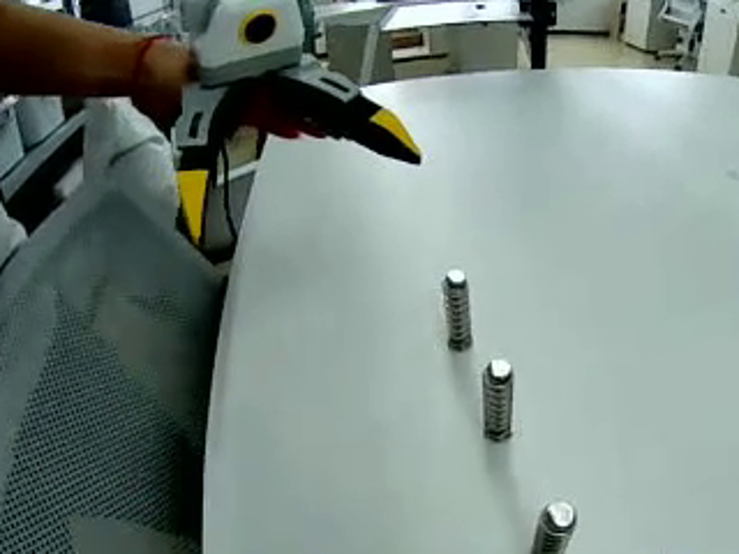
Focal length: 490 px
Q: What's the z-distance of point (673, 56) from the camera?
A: 3613 millimeters
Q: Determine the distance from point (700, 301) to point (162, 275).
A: 433 millimeters
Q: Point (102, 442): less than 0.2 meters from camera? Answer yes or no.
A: no
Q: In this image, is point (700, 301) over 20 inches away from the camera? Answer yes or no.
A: no
